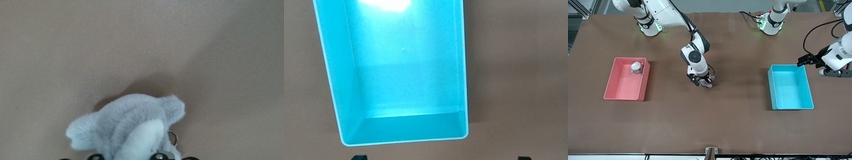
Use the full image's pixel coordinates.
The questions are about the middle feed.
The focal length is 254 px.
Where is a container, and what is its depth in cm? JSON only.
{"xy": [401, 46], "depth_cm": 53.1}
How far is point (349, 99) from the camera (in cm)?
50.4
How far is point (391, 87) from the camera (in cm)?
55.5
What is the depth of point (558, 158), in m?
0.629
